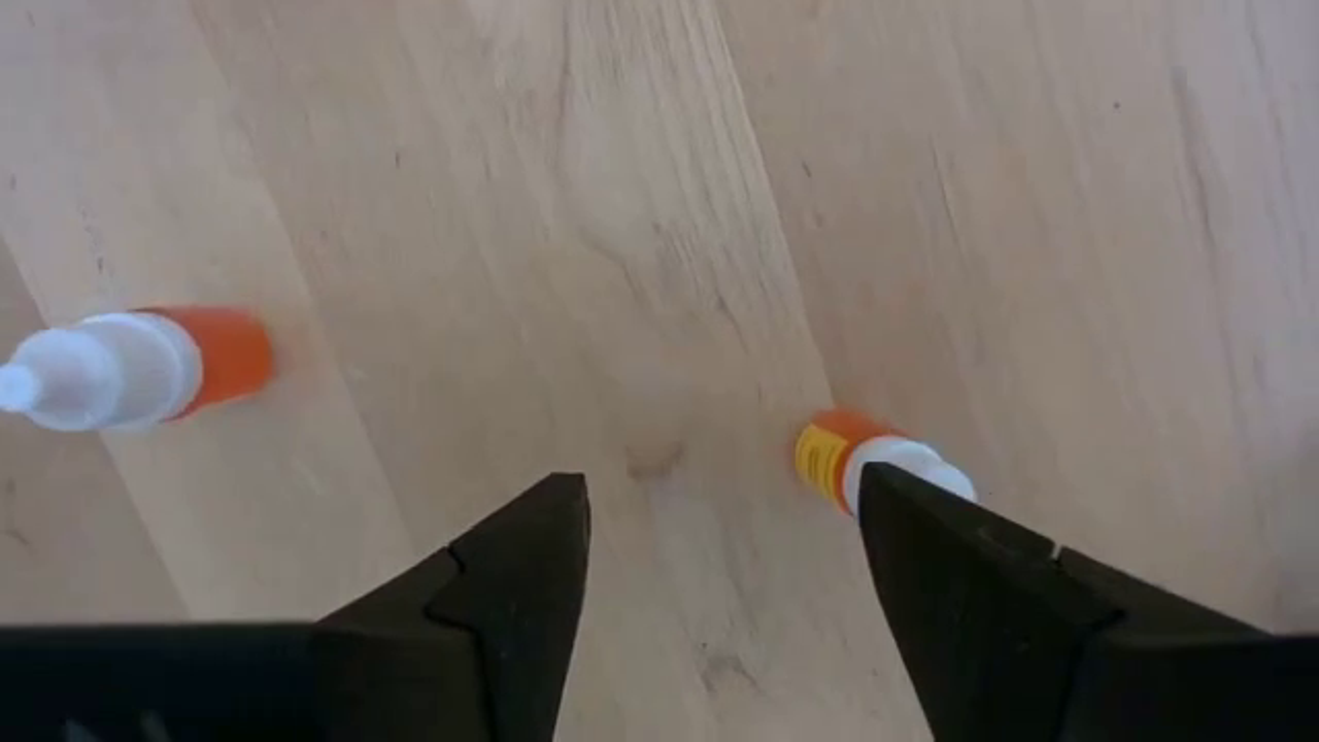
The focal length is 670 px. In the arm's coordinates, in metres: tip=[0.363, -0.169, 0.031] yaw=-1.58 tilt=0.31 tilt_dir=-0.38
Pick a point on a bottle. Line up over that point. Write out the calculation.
Bottle: at (120, 372)
Spot straight below the gripper: (696, 450)
Gap right in the image ≈ -0.086 m
Gap up in the image ≈ 0.019 m
Image right, in the arm's axes = (cos(yaw), sin(yaw)) = (cos(-1.58), sin(-1.58)) = (-0.009, -1.000)
Image up, in the arm's axes = (-sin(yaw), cos(yaw)) = (1.000, -0.009)
Move = gap right × image right + gap up × image up = -0.086 × (-0.009, -1.000) + 0.019 × (1.000, -0.009) = (0.020, 0.086) m
New position = tip + move = (0.363, -0.169) + (0.020, 0.086) = (0.383, -0.083) m
Length of the move = √(0.020² + 0.086²) = 0.088 m
Already lined up (within 0.02 m)? 0.088 ≥ 0.02, so no
